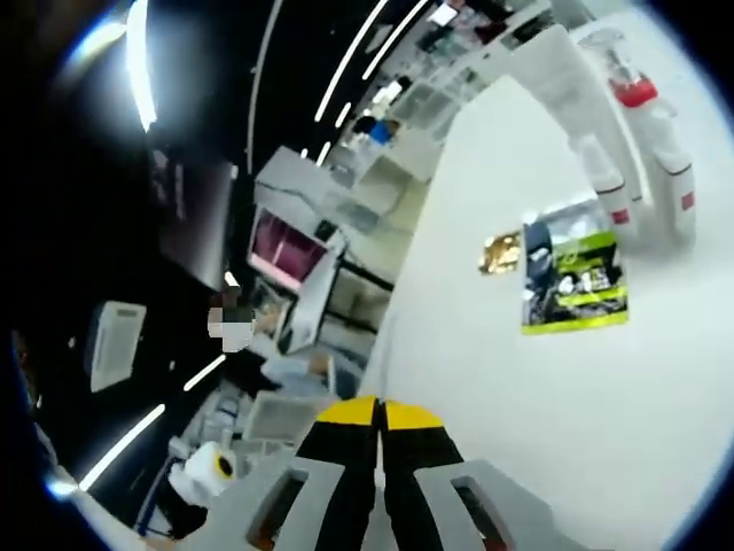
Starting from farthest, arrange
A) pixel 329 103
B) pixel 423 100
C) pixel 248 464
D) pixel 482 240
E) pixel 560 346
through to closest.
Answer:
pixel 329 103 > pixel 423 100 > pixel 482 240 > pixel 248 464 > pixel 560 346

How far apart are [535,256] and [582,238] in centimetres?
6.3

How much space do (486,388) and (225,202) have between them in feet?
1.986

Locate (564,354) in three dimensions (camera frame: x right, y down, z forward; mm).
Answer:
(161, 60, 165)

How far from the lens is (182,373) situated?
3159mm

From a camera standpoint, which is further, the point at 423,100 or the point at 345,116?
the point at 345,116

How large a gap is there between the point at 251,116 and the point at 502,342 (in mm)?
3839

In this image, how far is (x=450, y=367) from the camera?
0.950 ft

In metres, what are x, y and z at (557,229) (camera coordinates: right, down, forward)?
(0.199, -0.065, 0.218)

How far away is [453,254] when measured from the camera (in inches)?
15.75

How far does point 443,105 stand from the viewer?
1.373 m

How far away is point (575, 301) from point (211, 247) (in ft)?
2.679

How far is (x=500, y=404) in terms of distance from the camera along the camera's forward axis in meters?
0.200

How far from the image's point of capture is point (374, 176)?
3.280 metres

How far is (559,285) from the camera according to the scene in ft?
0.644

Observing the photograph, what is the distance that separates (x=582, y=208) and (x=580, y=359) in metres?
0.166

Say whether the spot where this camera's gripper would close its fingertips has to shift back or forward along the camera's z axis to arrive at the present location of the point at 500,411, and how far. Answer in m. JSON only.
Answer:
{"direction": "forward", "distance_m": 0.068}

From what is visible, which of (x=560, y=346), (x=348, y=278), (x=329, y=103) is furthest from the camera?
(x=329, y=103)

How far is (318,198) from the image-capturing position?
401.8 cm

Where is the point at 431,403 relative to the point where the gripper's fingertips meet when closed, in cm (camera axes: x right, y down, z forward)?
(5.2, 9.5, 15.6)

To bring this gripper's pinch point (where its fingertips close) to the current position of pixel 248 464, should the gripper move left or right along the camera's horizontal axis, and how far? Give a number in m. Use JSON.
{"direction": "left", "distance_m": 0.169}

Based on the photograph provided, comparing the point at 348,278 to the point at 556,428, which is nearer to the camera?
the point at 556,428

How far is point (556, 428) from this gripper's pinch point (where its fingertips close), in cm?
14.6

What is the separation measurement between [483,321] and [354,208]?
13.146 ft

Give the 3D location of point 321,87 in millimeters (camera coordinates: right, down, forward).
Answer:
(-1188, -3882, 3461)

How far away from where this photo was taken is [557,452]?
0.399 feet
